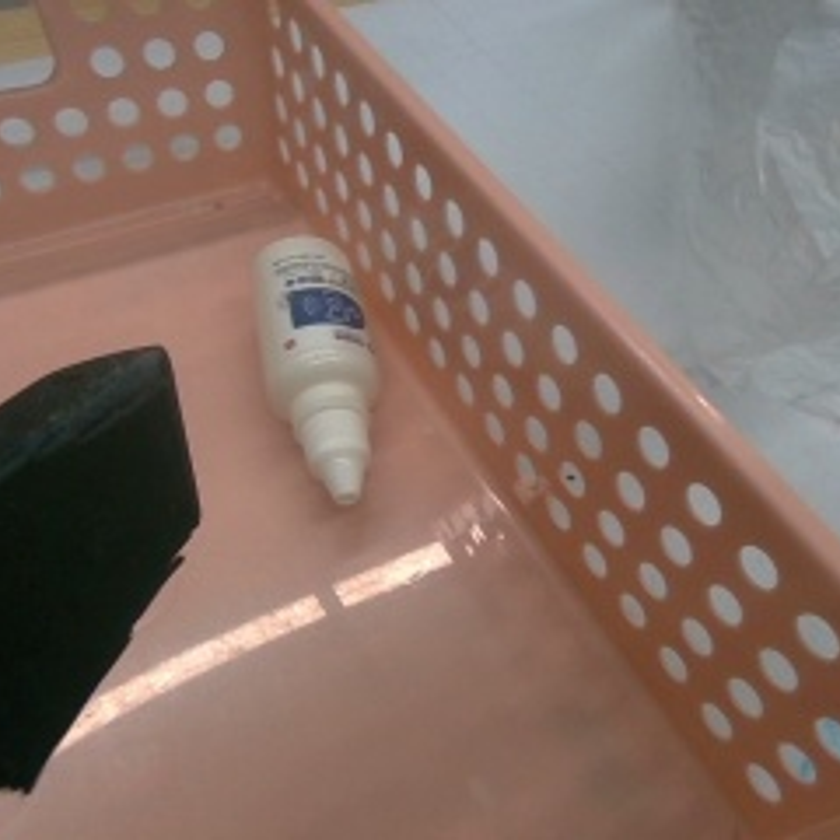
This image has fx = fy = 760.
Operator: Could you tell me the width of the white dropper bottle?
a. 142 mm
b. 27 mm
c. 47 mm
d. 82 mm
Robot: b
Operator: The white dropper bottle — depth?
a. 202 mm
b. 98 mm
Robot: a
